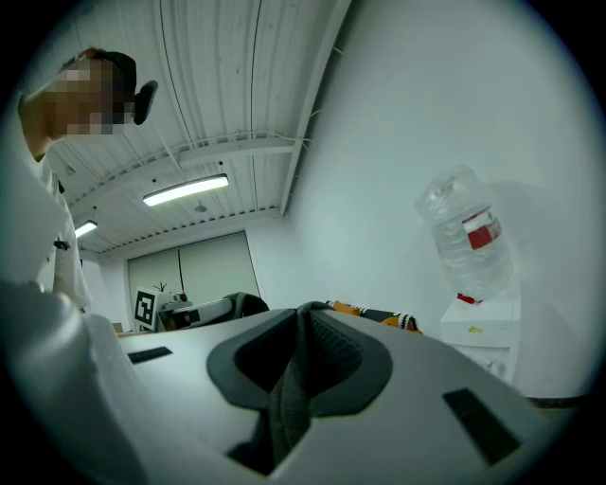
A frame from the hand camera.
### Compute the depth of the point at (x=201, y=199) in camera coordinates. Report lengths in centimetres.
~218.7 cm.

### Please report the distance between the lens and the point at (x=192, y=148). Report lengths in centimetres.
~126.2 cm.

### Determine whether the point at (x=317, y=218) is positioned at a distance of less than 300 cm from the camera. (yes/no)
Yes.

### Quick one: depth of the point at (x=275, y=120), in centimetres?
~136.5 cm.

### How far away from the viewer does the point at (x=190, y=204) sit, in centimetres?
~217.0 cm.

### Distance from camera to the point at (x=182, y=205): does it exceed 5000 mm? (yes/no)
No.

